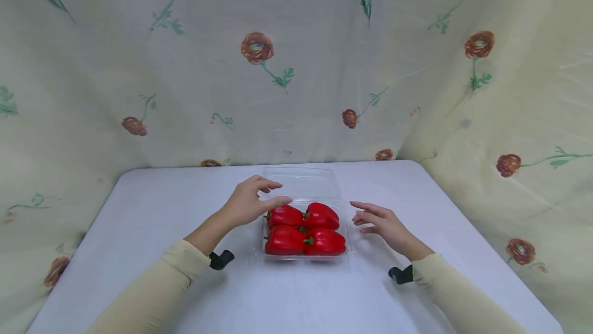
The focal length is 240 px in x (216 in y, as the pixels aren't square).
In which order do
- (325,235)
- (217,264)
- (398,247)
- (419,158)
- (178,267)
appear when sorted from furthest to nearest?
(419,158) → (325,235) → (398,247) → (217,264) → (178,267)

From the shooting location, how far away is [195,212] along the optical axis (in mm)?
647

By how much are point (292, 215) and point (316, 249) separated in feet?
0.333

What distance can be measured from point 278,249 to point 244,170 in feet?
1.073

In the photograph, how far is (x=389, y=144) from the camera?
0.800 m

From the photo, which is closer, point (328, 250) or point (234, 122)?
point (328, 250)

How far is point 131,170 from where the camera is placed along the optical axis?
72.2 centimetres

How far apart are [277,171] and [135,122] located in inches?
16.22

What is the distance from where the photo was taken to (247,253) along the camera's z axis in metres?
0.543

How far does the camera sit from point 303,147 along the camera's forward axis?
2.550 ft

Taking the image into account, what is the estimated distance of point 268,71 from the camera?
56.1 cm

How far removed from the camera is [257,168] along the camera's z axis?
751mm

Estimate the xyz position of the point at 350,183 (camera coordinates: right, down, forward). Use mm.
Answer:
(188, 59, 716)

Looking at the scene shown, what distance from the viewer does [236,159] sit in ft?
2.542

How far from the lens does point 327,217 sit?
1.910 ft

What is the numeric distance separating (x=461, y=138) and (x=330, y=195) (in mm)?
433

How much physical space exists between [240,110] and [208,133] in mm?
128

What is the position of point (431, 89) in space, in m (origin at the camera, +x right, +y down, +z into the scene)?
(0.407, -0.241, 0.672)

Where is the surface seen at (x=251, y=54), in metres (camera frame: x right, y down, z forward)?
(-0.084, -0.274, 0.524)

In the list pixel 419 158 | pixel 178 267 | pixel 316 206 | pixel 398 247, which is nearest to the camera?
pixel 178 267

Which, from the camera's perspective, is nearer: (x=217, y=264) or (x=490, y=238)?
(x=217, y=264)

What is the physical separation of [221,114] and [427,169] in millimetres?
722
